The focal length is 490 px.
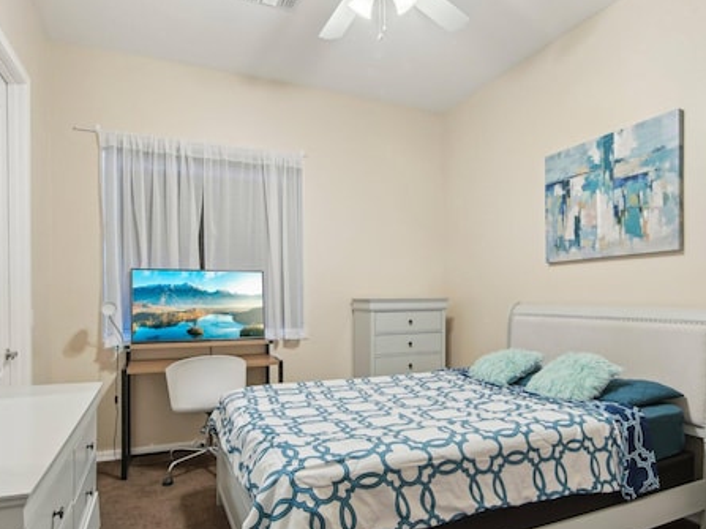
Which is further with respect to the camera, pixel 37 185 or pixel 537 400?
pixel 37 185

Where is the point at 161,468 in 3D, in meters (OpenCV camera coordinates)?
(-1.30, 1.40, 3.54)

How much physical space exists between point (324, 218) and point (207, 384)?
171 cm

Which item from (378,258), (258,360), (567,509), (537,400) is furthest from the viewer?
(378,258)

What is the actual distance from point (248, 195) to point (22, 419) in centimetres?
264

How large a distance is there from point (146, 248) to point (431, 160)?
268cm

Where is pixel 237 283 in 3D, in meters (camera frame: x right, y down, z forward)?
(-0.88, 0.15, 3.94)

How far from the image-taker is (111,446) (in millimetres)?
3792

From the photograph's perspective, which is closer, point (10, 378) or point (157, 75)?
point (10, 378)

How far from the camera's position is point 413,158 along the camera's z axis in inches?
187

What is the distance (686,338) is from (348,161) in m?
3.09

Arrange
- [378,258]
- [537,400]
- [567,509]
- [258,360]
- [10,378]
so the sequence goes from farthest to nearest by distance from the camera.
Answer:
[378,258] → [258,360] → [10,378] → [537,400] → [567,509]

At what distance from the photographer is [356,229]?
4.51m

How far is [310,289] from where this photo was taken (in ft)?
14.2

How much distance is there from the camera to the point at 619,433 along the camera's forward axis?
2029 millimetres

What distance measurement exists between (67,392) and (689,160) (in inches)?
125

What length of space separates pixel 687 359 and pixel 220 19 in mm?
3422

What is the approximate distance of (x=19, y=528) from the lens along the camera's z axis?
1.10m

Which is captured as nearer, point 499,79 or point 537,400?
point 537,400

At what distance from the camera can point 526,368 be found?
2.85 meters

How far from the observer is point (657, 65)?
8.57 feet

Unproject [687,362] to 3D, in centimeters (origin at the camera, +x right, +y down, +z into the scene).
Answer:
(166, 48, 226)

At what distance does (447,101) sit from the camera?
4.56m
